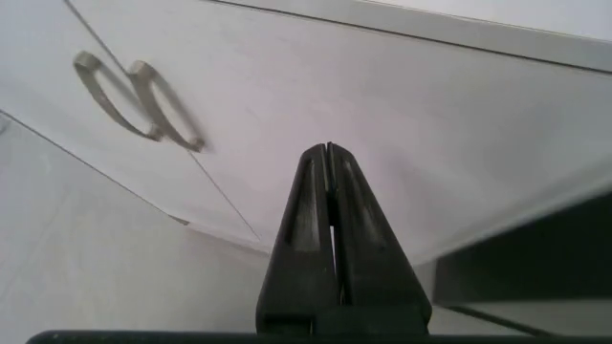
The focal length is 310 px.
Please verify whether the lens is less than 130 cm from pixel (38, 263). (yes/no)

Yes.

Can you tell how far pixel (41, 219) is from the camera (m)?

Roughly 0.963 m from the viewpoint.

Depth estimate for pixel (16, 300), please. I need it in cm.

Looks like 86.1 cm.

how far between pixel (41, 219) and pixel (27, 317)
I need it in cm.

Straight line: 28.4 cm.

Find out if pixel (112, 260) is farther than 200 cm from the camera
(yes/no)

No.

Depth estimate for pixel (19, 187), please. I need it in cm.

Roughly 102.1 cm.

